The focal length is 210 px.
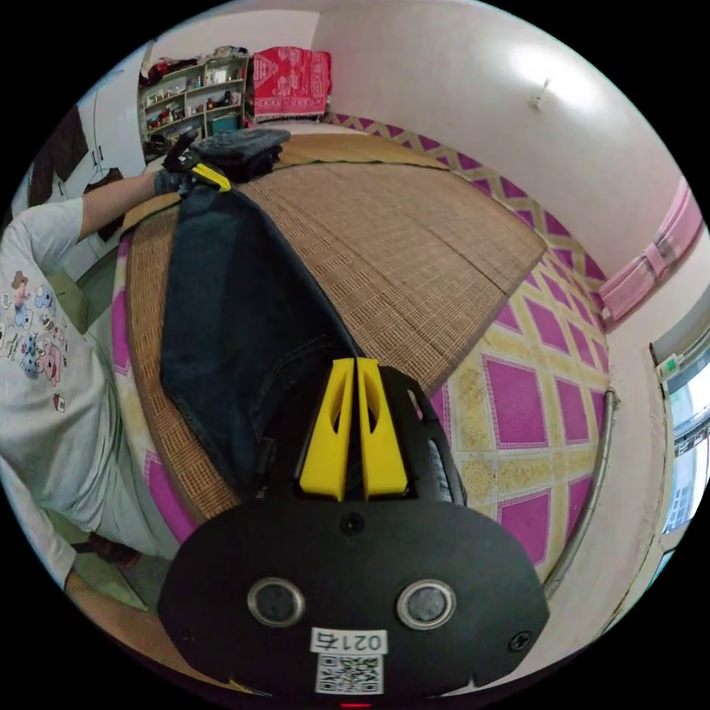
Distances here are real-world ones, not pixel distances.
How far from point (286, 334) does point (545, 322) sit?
0.753 m

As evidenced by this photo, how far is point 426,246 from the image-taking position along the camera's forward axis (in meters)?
0.510

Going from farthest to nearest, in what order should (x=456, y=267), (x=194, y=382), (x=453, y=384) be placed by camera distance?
(x=456, y=267)
(x=453, y=384)
(x=194, y=382)

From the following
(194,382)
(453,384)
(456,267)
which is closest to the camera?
(194,382)

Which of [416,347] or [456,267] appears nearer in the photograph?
[416,347]

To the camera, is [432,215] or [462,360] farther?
[432,215]

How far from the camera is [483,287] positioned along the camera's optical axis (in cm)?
48.0

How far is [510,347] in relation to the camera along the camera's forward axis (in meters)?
0.413

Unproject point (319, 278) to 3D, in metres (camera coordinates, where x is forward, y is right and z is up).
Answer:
(0.380, -0.067, 0.145)

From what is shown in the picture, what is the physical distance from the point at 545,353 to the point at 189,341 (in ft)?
2.649

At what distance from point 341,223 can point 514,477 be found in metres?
0.686

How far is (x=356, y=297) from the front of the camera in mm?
378

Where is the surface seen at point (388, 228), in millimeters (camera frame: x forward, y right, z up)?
(515, 90, 348)

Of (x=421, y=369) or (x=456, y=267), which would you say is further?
(x=456, y=267)

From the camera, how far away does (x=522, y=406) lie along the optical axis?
13.67 inches

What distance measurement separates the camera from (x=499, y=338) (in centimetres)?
41.5

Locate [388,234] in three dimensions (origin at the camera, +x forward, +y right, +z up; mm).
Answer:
(500, 89, 318)

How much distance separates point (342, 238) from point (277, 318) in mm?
274

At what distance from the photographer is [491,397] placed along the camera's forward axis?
0.341m

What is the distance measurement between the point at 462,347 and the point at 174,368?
491 mm

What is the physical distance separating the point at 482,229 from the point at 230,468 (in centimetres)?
108.2

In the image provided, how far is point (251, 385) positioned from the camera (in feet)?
0.870

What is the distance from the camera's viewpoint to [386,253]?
1.492 ft
